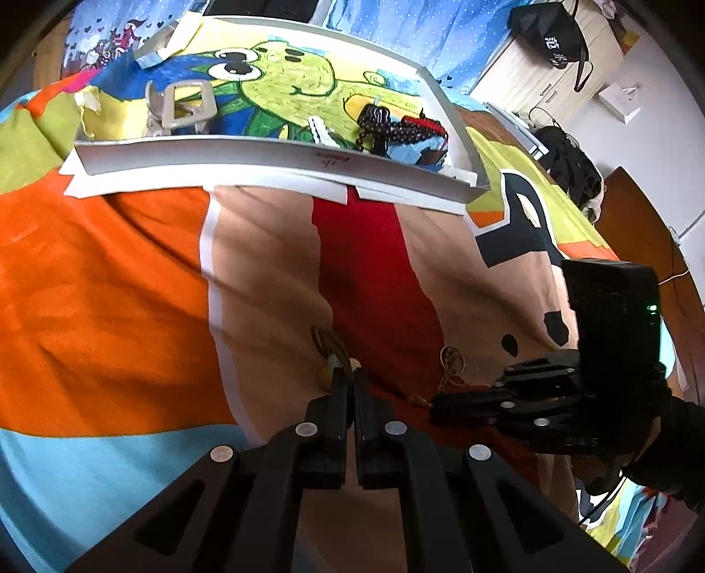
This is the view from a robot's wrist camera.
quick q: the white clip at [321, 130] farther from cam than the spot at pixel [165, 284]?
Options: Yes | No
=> Yes
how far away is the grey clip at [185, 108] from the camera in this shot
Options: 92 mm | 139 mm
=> 139 mm
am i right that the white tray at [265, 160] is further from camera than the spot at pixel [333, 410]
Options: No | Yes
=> Yes
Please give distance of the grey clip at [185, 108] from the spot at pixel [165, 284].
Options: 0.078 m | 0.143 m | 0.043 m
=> 0.143 m
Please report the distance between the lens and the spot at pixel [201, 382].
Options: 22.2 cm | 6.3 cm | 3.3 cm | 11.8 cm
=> 11.8 cm
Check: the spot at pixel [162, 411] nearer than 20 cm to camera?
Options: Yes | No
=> Yes
